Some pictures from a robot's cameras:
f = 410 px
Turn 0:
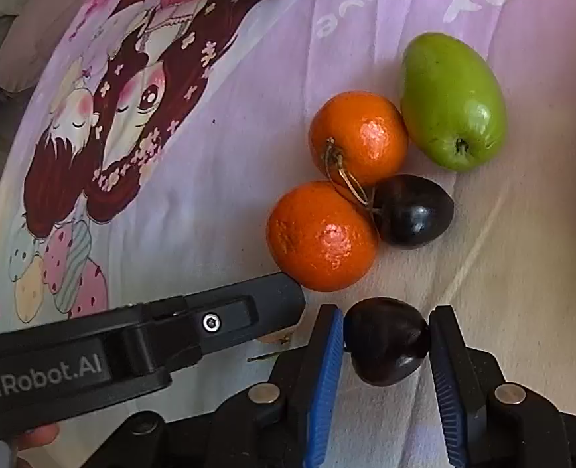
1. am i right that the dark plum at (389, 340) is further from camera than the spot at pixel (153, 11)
No.
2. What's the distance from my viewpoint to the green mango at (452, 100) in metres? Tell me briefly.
Looks like 0.12 metres.
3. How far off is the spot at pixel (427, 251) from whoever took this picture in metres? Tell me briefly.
The spot at pixel (427, 251) sits about 0.14 metres away.
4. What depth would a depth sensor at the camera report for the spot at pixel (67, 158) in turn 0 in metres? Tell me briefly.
It's roughly 0.35 metres from the lens.
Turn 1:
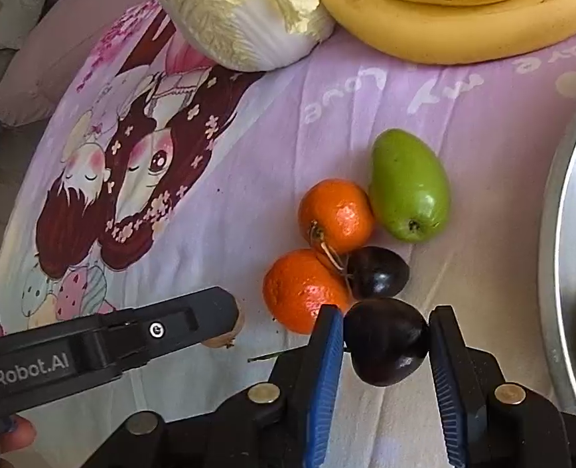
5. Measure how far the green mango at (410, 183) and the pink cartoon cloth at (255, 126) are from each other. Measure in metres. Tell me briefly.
0.14 metres
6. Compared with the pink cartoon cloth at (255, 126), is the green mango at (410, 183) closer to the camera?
Yes.
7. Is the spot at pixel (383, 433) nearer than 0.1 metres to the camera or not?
No.
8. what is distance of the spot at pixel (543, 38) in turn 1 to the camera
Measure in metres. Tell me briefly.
Its depth is about 0.17 metres.
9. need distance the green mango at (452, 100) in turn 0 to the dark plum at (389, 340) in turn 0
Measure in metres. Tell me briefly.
The distance is about 0.08 metres.
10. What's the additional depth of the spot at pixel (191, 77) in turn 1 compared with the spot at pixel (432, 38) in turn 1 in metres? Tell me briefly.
The spot at pixel (191, 77) in turn 1 is 0.15 metres farther back.
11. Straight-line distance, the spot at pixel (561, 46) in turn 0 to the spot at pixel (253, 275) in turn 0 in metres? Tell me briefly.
Estimated: 0.16 metres.
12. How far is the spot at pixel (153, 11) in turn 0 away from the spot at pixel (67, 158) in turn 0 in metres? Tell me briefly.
About 0.16 metres, straight-line.
